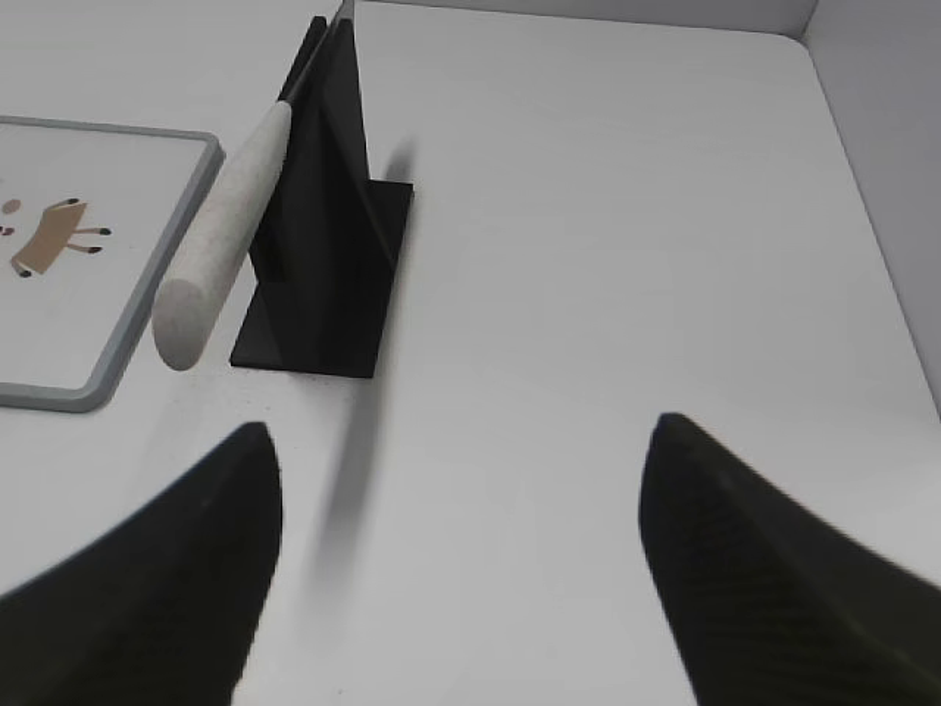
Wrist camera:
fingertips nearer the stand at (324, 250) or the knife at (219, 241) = The knife.
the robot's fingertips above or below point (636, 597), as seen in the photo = Above.
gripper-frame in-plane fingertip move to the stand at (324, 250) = Left by 6.9 cm / down by 4.7 cm.
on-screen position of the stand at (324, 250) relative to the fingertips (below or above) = Above.
